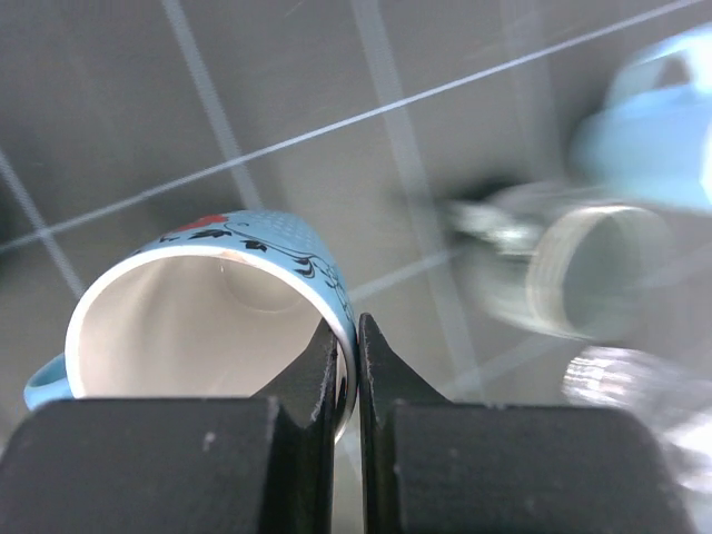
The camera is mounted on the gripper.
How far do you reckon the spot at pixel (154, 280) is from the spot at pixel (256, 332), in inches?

Roughly 2.2 inches in a straight line.

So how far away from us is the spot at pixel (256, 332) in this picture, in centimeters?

The camera is 19.6 centimeters from the spot at pixel (256, 332).

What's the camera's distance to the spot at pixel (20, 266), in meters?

Its depth is about 0.237 meters.

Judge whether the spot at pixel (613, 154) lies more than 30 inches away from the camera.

No.

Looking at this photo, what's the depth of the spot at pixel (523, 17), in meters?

I'd say 0.301 meters.

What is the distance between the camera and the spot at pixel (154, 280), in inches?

I'd estimate 6.1 inches.

